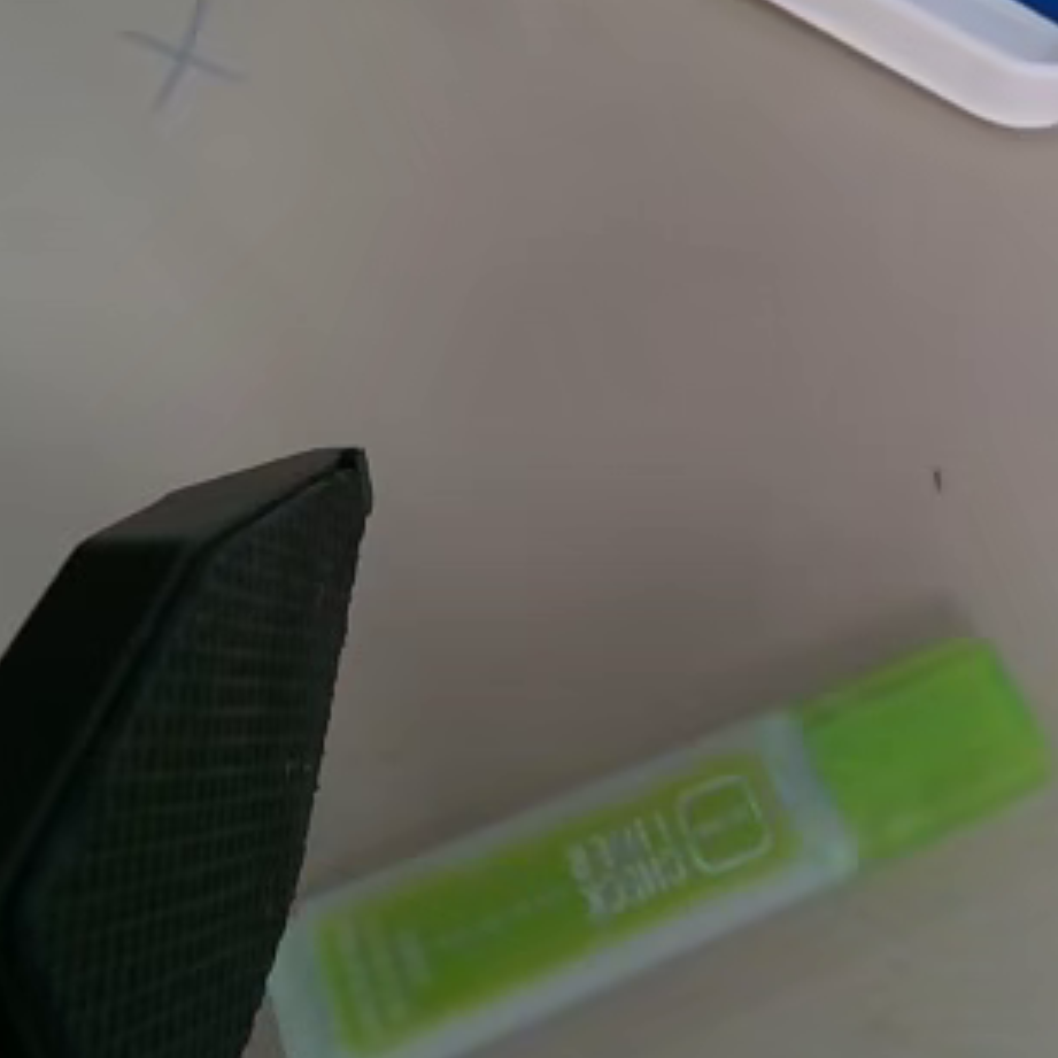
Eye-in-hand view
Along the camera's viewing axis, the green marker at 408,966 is 17.6 cm out.
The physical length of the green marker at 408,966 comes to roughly 11.2 cm.
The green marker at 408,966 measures 2.5 cm across.
